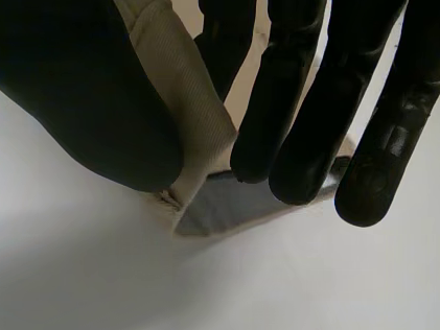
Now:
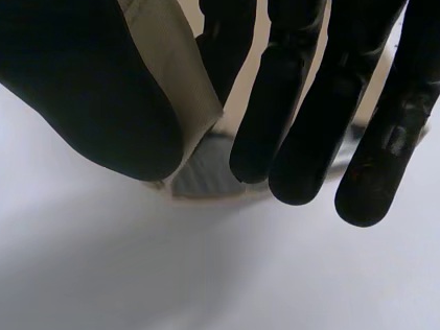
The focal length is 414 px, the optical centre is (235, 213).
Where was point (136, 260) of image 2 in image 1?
[103, 322]
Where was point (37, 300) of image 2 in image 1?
out of view
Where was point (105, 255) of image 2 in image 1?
[70, 318]
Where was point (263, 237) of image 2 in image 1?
[232, 291]
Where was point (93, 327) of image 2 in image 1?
out of view
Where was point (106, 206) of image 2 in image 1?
[72, 265]
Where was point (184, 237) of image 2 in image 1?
[153, 295]
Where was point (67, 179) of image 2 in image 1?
[32, 237]
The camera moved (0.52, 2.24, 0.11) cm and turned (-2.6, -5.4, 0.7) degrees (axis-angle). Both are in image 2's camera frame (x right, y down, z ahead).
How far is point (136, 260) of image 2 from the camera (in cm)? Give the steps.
Match in image 1: (103, 322)
Lens distortion: small
Without the rotation = (103, 322) rotated by (2.6, 5.4, -0.7) degrees = (147, 301)
Disparity in y = 301 - 260 = 41 px
Pixels from centre = 301 - 213 = 88 px
Depth = (focal length * move down - pixels from centre * move ahead) / disparity = (414 * 2.24 - 88 * 0.11) / 41 = (927.36 - 9.68) / 41 = 917.68 / 41 = 22.4 cm
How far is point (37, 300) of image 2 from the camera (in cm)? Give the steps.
Match in image 1: out of view, so can't triangulate
Depth by eye ~ 19.4 cm
